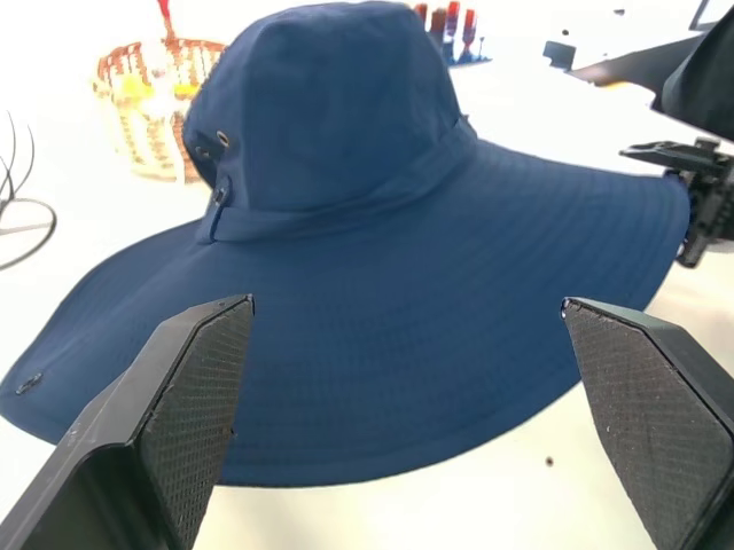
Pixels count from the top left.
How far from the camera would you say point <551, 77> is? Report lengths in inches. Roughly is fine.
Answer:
30
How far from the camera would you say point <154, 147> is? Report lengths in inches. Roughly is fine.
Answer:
21
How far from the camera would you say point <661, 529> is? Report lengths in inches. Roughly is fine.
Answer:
3
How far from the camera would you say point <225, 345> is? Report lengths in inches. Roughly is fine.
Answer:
3
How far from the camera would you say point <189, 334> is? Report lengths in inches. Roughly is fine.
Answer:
3
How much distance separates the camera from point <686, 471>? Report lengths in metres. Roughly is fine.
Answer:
0.07
